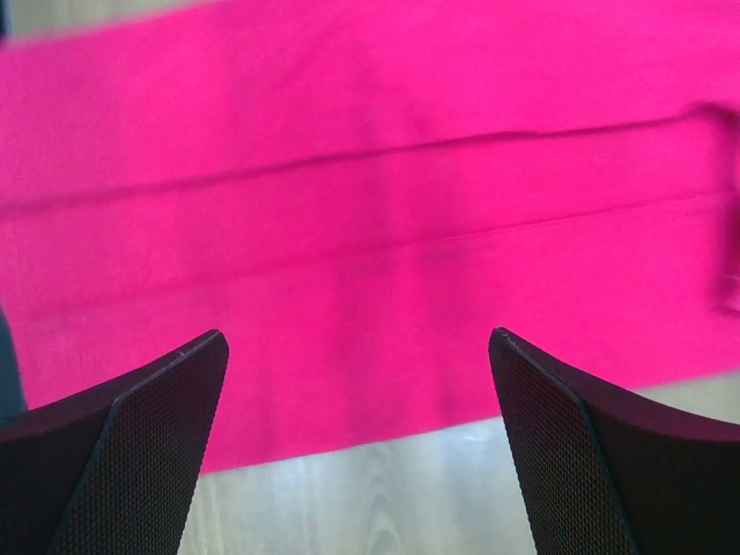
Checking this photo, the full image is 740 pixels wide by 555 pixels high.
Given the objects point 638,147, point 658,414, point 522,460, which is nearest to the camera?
point 658,414

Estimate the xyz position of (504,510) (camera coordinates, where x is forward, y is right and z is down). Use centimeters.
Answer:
(24.8, 7.2, 12.7)

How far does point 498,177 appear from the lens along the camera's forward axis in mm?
243

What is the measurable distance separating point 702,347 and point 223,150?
10.94 inches

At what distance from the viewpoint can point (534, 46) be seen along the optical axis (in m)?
0.238

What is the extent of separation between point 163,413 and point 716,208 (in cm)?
27.1

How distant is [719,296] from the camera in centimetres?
23.4

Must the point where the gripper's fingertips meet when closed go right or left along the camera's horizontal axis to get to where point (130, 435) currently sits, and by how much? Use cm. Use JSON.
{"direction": "left", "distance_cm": 4.3}

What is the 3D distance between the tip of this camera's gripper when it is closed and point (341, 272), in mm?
103

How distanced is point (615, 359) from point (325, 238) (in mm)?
168

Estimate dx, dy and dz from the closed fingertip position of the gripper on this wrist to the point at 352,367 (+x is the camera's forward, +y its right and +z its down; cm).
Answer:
(9.9, -0.5, 2.8)

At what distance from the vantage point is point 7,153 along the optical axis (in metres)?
0.255

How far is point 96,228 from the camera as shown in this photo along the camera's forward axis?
0.840ft

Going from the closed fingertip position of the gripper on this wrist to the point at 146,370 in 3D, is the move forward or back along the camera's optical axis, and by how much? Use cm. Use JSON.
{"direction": "back", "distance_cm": 4.0}

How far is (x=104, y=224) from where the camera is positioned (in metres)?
0.256

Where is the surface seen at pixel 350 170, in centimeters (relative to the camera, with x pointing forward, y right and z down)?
(24.8, -1.2, -6.0)

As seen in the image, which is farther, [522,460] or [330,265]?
[330,265]

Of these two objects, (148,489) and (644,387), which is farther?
(644,387)

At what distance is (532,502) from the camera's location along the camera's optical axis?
0.111 meters

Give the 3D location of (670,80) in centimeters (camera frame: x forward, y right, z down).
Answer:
(23.4, 15.5, -10.4)

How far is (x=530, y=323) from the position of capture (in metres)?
0.242

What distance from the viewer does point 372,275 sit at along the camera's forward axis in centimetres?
24.7

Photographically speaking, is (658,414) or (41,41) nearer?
(658,414)

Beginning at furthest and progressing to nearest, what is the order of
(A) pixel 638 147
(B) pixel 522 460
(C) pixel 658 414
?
1. (A) pixel 638 147
2. (B) pixel 522 460
3. (C) pixel 658 414

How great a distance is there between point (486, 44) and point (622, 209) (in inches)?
4.48

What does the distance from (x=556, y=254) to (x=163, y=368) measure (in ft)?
0.656
